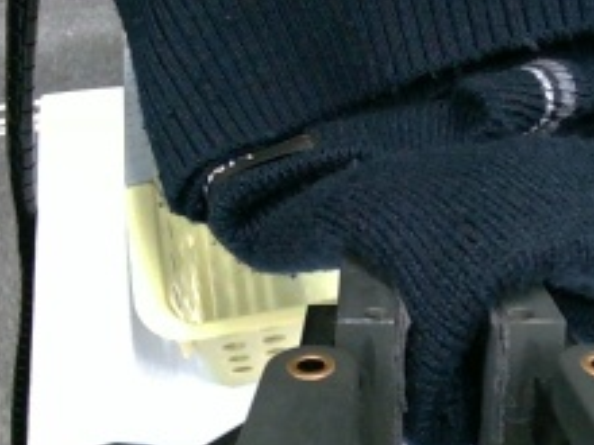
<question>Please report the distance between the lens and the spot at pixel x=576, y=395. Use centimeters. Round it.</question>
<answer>6 centimeters</answer>
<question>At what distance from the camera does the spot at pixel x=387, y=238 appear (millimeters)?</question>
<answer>87 millimeters</answer>
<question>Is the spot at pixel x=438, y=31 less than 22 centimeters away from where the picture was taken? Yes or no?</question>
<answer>yes</answer>
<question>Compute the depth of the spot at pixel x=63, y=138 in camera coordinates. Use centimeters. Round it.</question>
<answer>35 centimeters</answer>
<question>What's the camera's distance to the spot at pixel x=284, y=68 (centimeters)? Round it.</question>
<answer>12 centimeters</answer>
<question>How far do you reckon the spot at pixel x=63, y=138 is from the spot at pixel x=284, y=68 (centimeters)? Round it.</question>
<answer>26 centimeters</answer>
